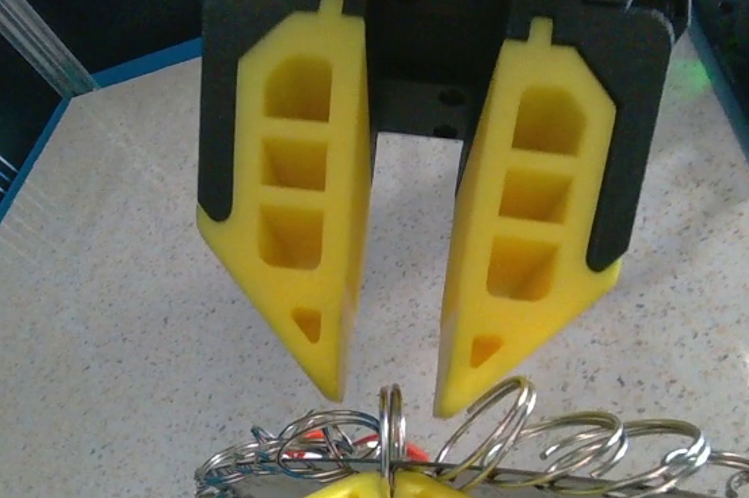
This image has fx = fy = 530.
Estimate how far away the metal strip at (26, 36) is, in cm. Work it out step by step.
Real size ≈ 5.0 cm
Edges: (16, 47), (43, 21)
Apparent size = √((43 - 16)² + (47 - 21)²) = 37 px
Depth = focal length × real size / apparent size = 530 × 5.0 / 37 = 71.6 cm
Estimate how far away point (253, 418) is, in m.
0.341
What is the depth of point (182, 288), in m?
0.431
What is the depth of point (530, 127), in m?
0.091
